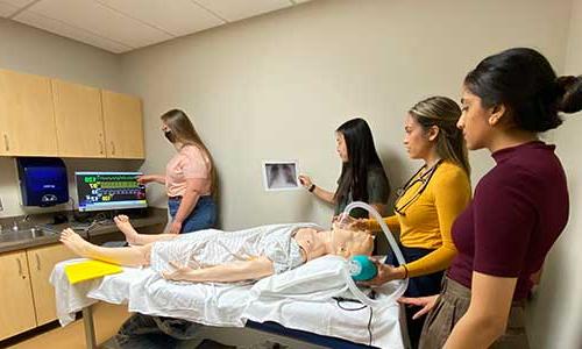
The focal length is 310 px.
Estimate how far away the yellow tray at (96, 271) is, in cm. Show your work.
Endpoints: (68, 280), (122, 267)
Physical size ~ 29.6 cm
Size in pixels = sqrt((122 - 68)**2 + (280 - 267)**2) = 56 px
Depth = focal length * physical size / size in pixels = 310 * 29.6 / 56 = 163.9 cm
